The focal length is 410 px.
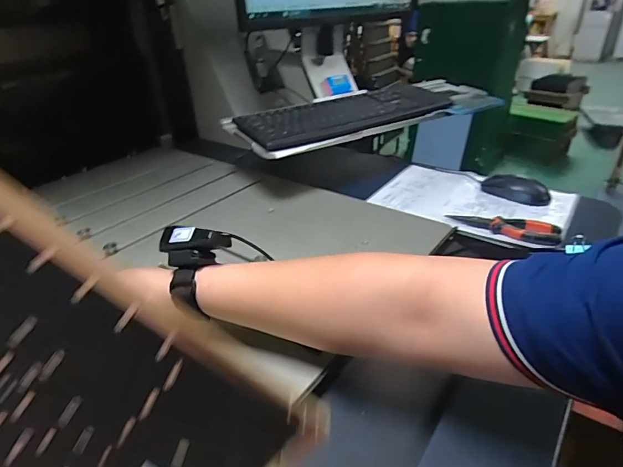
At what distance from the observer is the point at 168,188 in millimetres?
798

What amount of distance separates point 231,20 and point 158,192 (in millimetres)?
383

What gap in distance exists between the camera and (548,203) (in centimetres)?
67.0

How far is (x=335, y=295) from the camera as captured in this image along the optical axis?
1.118 feet

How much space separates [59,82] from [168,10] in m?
0.46

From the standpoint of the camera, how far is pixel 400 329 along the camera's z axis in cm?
32.3

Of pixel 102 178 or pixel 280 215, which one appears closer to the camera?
pixel 280 215

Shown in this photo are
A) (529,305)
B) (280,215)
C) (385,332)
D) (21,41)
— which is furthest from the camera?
(21,41)

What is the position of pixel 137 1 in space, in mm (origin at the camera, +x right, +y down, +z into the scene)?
(-486, -648, 1139)

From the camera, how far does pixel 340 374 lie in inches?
15.71

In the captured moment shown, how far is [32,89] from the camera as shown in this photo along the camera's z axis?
3.731 ft

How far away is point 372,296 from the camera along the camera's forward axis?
1.073 feet

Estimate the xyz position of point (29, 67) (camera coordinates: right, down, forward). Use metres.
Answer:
(-0.766, -0.451, 1.109)

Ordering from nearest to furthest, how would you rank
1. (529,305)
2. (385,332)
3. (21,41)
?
(529,305), (385,332), (21,41)

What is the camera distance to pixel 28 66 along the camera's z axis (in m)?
1.11

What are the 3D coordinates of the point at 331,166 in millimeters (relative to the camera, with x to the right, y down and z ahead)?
(43, -145, 887)

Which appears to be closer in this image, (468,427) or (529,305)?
(529,305)

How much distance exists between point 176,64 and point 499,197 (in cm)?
109.0

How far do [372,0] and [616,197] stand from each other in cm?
177.7

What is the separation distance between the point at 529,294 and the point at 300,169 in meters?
0.66

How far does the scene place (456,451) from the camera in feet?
1.07

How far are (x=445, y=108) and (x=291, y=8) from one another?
361mm

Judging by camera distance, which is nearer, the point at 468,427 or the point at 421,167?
the point at 468,427
